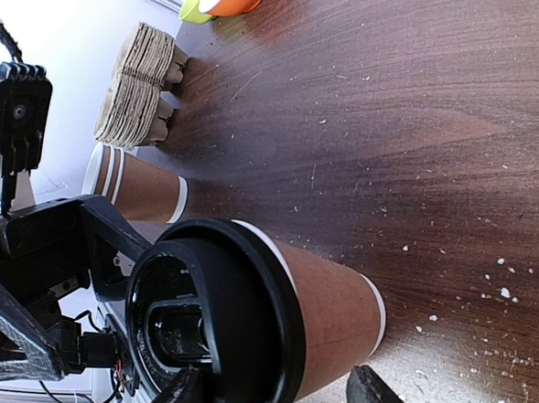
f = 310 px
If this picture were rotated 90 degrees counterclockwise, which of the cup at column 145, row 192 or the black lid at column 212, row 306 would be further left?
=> The cup
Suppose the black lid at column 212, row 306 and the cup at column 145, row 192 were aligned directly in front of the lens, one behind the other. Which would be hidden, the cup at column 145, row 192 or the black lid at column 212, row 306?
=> The cup
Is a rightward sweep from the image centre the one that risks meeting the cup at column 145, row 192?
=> No
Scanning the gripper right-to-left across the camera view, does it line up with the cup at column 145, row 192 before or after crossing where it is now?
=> After
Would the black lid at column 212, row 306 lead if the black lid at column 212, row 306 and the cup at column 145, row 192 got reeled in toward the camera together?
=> Yes
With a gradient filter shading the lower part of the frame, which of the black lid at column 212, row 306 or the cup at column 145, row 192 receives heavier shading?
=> The black lid
